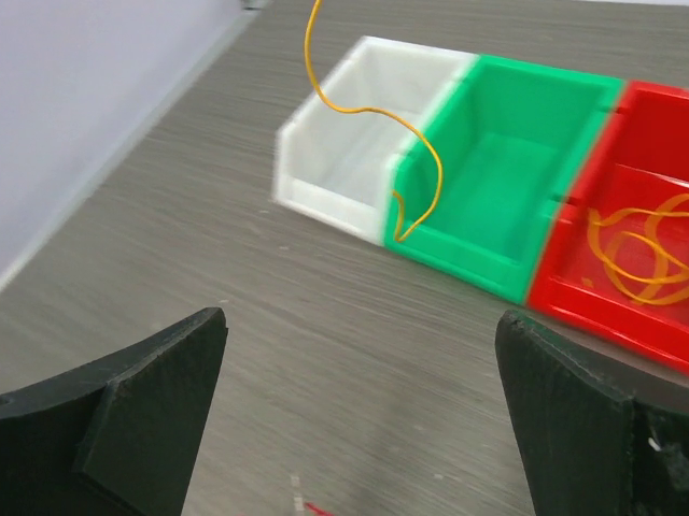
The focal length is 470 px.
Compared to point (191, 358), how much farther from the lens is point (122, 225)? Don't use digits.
Sixteen inches.
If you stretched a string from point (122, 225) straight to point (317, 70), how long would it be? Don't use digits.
Twelve inches.
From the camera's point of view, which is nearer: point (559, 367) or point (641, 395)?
Point (641, 395).
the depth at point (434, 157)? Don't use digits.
Fifteen inches.
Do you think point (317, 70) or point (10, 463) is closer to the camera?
Point (10, 463).
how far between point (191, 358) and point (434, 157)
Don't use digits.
Twelve inches.
